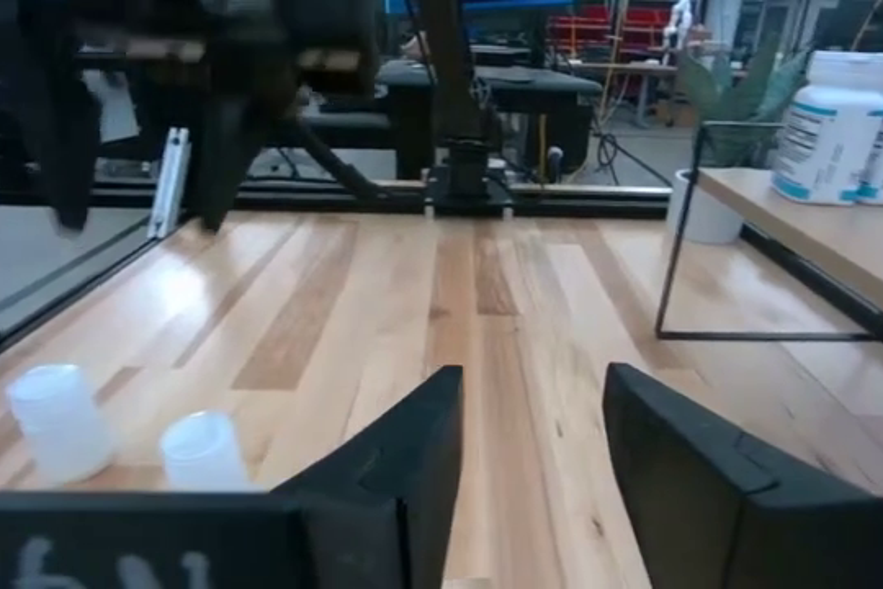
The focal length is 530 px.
From end to end, how long is the small bottle at (833, 121) (cm)? Format: JSON
=> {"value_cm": 8.5}
